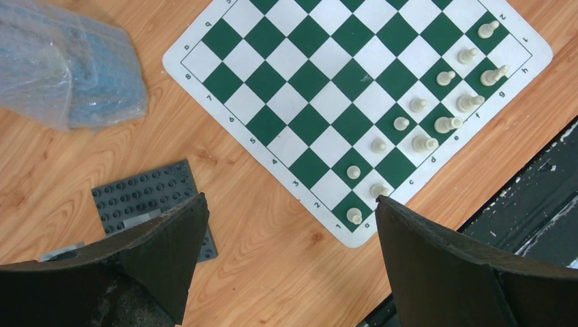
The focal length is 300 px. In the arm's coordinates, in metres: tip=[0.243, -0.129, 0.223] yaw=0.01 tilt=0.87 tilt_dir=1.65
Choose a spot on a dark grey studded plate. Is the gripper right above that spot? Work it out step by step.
Dark grey studded plate: pixel (146, 204)
Where the gripper would land: (305, 176)
Gap right in the picture ≈ -0.194 m
Gap up in the picture ≈ -0.038 m
Picture right, in the arm's axes = (cos(yaw), sin(yaw)) = (cos(0.01), sin(0.01)) = (1.000, 0.010)
Picture up, in the arm's axes = (-sin(yaw), cos(yaw)) = (-0.010, 1.000)
Move = gap right × picture right + gap up × picture up = -0.194 × (1.000, 0.010) + (-0.038) × (-0.010, 1.000) = (-0.194, -0.040) m
New position = tip + move = (0.243, -0.129) + (-0.194, -0.040) = (0.049, -0.169) m
Length of the move = √((-0.194)² + (-0.040)²) = 0.198 m
Lined up (within 0.02 m)? 0.198 ≥ 0.02, so no
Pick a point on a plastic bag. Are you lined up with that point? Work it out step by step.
Plastic bag: pixel (67, 69)
Where the gripper would land: (305, 176)
Gap right in the picture ≈ -0.211 m
Gap up in the picture ≈ 0.100 m
Picture right, in the arm's axes = (cos(yaw), sin(yaw)) = (cos(0.01), sin(0.01)) = (1.000, 0.010)
Picture up, in the arm's axes = (-sin(yaw), cos(yaw)) = (-0.010, 1.000)
Move = gap right × picture right + gap up × picture up = -0.211 × (1.000, 0.010) + 0.100 × (-0.010, 1.000) = (-0.212, 0.098) m
New position = tip + move = (0.243, -0.129) + (-0.212, 0.098) = (0.031, -0.031) m
Length of the move = √((-0.212)² + 0.098²) = 0.234 m
Lined up (within 0.02 m)? 0.234 ≥ 0.02, so no
